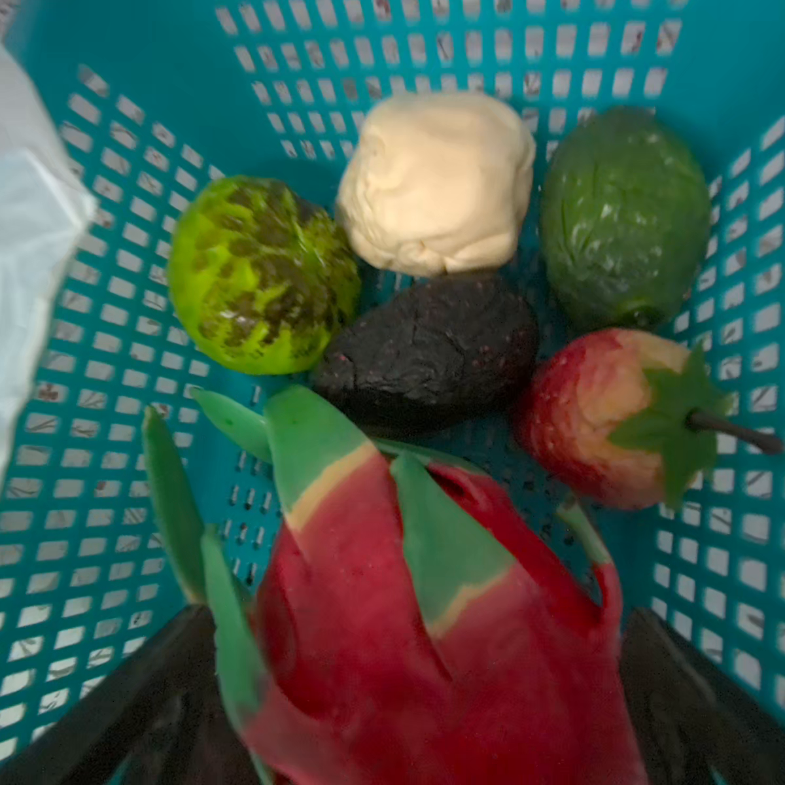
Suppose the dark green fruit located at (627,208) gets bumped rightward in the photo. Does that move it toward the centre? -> No.
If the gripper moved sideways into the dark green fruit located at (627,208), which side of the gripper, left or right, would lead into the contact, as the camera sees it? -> Right.
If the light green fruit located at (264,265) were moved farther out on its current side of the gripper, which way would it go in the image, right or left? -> Left.
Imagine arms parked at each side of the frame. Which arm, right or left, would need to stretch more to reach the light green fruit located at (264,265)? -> Right.
